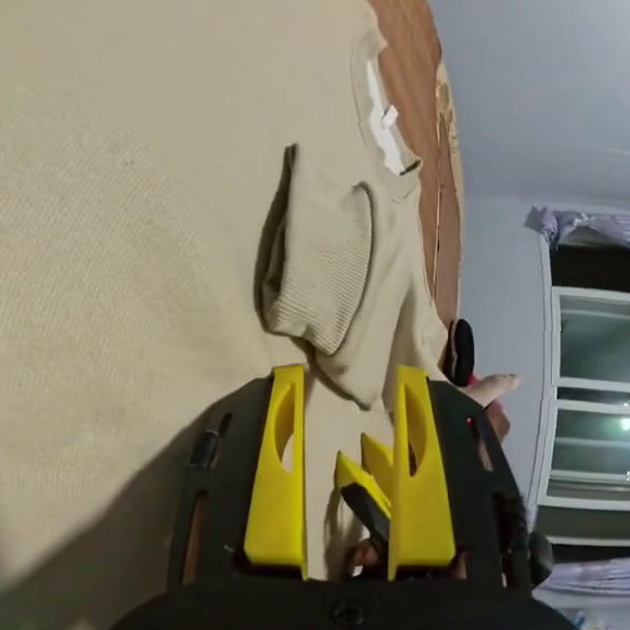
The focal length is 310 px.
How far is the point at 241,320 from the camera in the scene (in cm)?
14.7

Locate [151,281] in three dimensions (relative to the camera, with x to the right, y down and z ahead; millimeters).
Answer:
(-59, -14, 105)

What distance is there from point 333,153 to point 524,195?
271.9cm

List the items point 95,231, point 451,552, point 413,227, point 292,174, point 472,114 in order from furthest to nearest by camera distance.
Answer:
point 472,114 > point 413,227 > point 292,174 > point 95,231 > point 451,552

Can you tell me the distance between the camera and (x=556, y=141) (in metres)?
1.508

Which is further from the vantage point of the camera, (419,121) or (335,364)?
(419,121)

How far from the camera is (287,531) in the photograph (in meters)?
0.059

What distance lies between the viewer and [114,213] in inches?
3.56

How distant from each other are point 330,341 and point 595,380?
2.701 metres

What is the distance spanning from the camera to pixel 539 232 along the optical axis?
2068 mm

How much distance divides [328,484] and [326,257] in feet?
0.594

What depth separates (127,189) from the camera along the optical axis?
9.4 centimetres

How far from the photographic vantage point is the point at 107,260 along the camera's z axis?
9.0 cm

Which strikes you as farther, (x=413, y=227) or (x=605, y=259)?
(x=605, y=259)

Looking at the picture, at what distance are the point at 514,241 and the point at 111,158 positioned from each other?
2.718m

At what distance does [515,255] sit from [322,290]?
2.568 m

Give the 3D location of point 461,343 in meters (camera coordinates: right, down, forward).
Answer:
(0.530, 0.088, 1.030)

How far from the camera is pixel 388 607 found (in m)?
0.036

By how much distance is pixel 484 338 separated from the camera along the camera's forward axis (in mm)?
2107

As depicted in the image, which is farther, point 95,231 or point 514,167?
point 514,167

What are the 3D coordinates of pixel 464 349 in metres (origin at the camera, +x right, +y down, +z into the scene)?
(0.534, 0.110, 1.009)

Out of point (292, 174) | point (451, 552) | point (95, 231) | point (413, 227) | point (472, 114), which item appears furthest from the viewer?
point (472, 114)

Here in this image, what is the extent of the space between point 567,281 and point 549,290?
242mm
